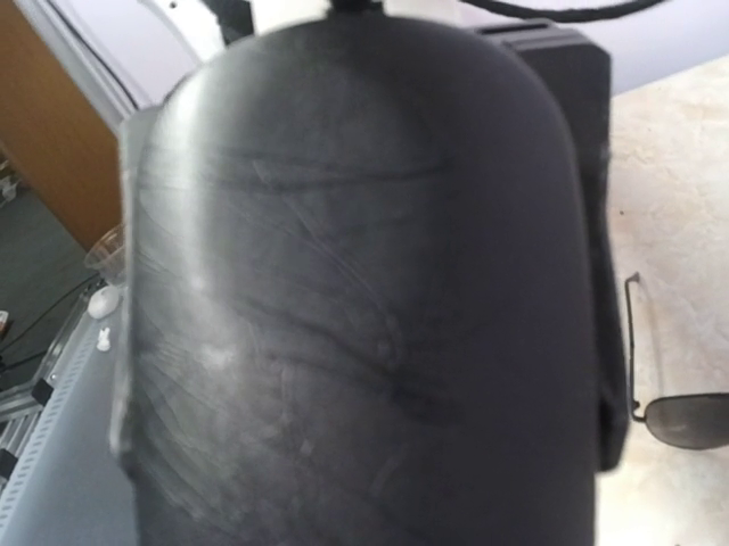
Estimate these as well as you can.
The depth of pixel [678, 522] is 26.7 centimeters.
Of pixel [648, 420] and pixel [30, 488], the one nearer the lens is pixel [648, 420].
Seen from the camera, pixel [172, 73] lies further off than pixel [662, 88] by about 10.2 centimeters.
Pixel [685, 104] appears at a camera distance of 52.6 centimeters.
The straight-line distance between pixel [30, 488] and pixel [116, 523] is 18.2 centimeters.
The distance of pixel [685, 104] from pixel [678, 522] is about 42.8 centimeters.
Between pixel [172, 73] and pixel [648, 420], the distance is 62.8 centimeters.
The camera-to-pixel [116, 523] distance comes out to 46.1 centimeters.
